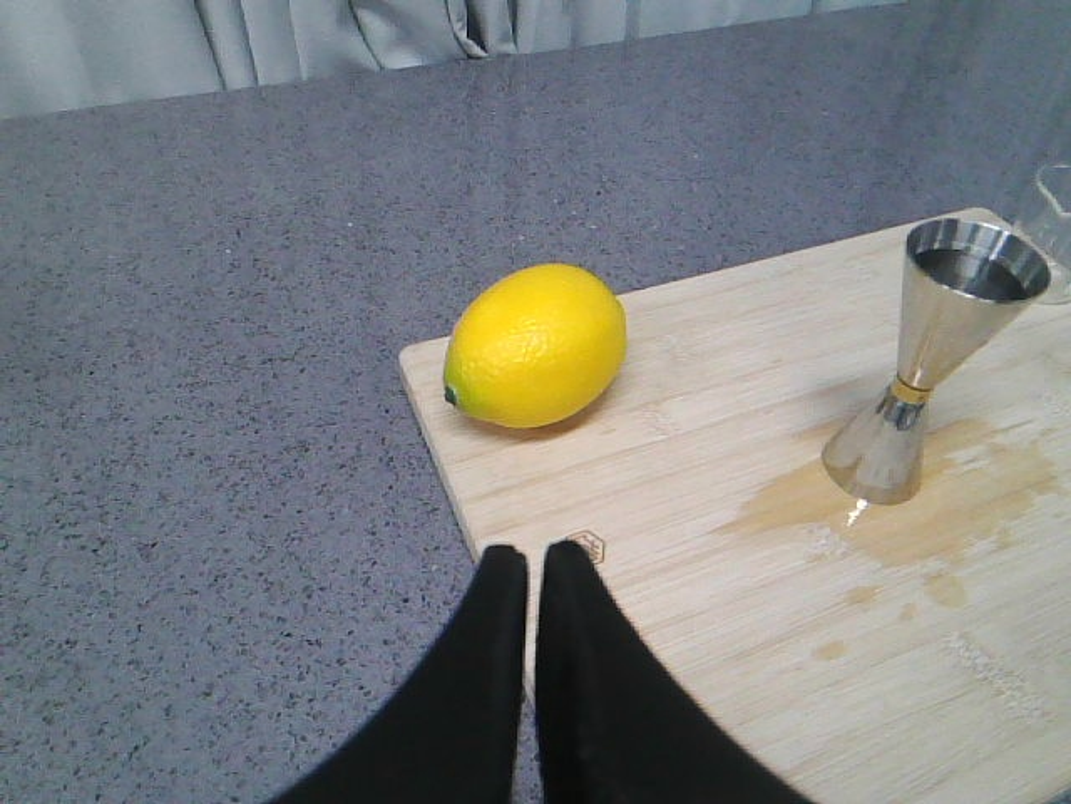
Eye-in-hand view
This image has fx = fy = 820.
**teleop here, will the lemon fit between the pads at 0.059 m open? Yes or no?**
no

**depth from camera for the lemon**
0.332 m

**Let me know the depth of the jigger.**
0.300 m

